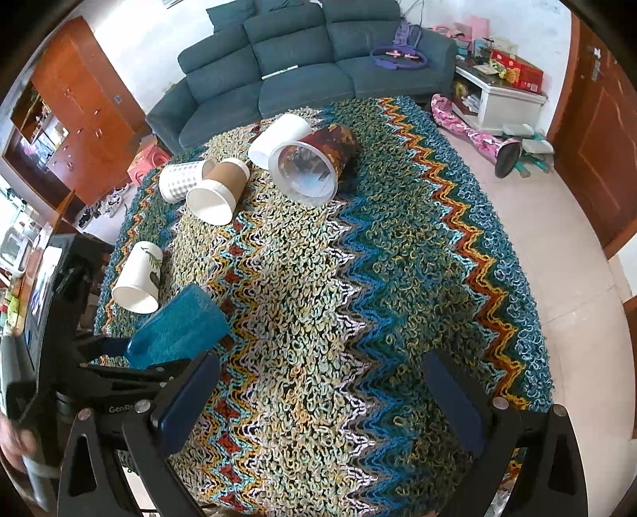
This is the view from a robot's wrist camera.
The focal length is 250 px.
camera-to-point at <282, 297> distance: 24.9 cm.
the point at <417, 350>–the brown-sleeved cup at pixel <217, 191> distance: 27.5 cm.
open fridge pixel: No open fridge in this image.
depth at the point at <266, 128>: 40.6 cm.
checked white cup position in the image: <181, 181>
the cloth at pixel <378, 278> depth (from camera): 23.9 cm.
